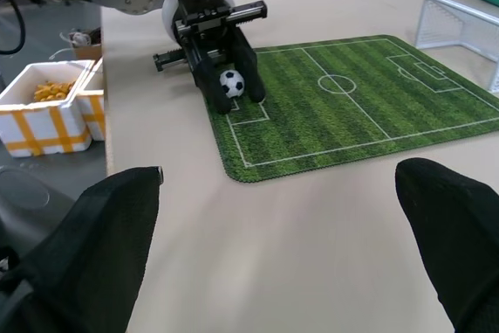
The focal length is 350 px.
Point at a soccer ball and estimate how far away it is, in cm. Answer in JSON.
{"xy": [231, 79], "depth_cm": 26.9}
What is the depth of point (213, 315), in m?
0.14
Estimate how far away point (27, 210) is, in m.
0.34
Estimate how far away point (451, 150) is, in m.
0.23
